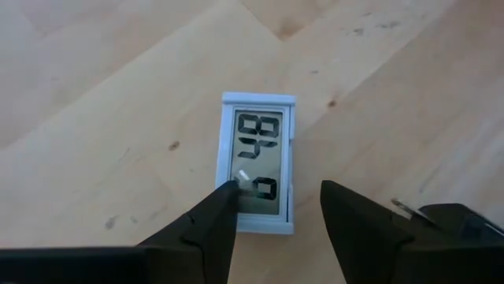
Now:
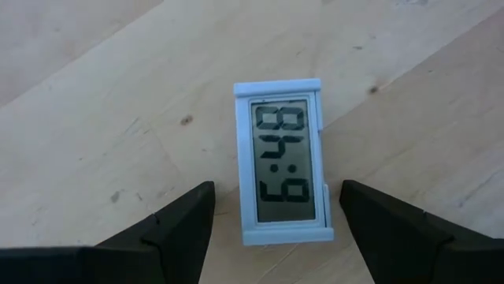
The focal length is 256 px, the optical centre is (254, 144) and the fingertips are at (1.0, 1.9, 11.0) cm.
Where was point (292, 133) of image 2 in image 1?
[267, 139]
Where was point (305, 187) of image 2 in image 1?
[273, 186]
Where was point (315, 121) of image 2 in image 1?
[287, 130]
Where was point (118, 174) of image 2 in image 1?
[113, 202]
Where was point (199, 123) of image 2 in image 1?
[185, 147]
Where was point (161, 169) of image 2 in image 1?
[153, 191]
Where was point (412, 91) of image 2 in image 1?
[361, 101]
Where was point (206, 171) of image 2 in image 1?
[194, 189]
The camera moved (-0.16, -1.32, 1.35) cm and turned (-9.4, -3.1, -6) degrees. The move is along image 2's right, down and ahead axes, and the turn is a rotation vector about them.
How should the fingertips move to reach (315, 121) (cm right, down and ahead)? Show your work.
In image 1: (287, 130)
Lens distortion: small
With the camera's turn undone = (287, 130) rotated by (9.4, 3.1, 6) degrees = (306, 91)
Shift in y = 91 - 121 = -30 px
Pixels from centre = 91 - 144 = -53 px
Depth = (focal length · move down - pixels from centre · move ahead) / shift = (256 · (-1.32) - (-53) · 1.35) / (-30) = (-337.92 - (-71.55)) / (-30) = -266.37 / (-30) = 8.9 cm
Right of the camera = (x - centre x) · depth / focal length = (315 - 254) · 8.9 / 256 = 2.1 cm
Down from the camera = (y - centre y) · depth / focal length = (121 - 144) · 8.9 / 256 = -0.8 cm
From the fingertips = (right, down, depth) - fingertips = (2.1, -0.8, 8.9) - (1.0, 1.9, 11.0) = (1.1, -2.7, -2.1) cm
Between the fingers? no
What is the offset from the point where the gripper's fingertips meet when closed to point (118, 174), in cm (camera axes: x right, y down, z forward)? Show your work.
In image 1: (113, 202)
Lens distortion: small
With the camera's turn undone = (113, 202) rotated by (9.4, 3.1, 6) degrees = (130, 145)
Shift in y = 145 - 174 = -29 px
Pixels from centre = 145 - 144 = 1 px
Depth = (focal length · move down - pixels from centre · move ahead) / shift = (256 · (-1.32) - 1 · 1.35) / (-29) = (-337.92 - 1.35) / (-29) = -339.27 / (-29) = 11.7 cm
Right of the camera = (x - centre x) · depth / focal length = (118 - 254) · 11.7 / 256 = -6.2 cm
Down from the camera = (y - centre y) · depth / focal length = (174 - 144) · 11.7 / 256 = 1.4 cm
From the fingertips = (right, down, depth) - fingertips = (-6.2, 1.4, 11.7) - (1.0, 1.9, 11.0) = (-7.2, -0.5, 0.7) cm
Between the fingers? no
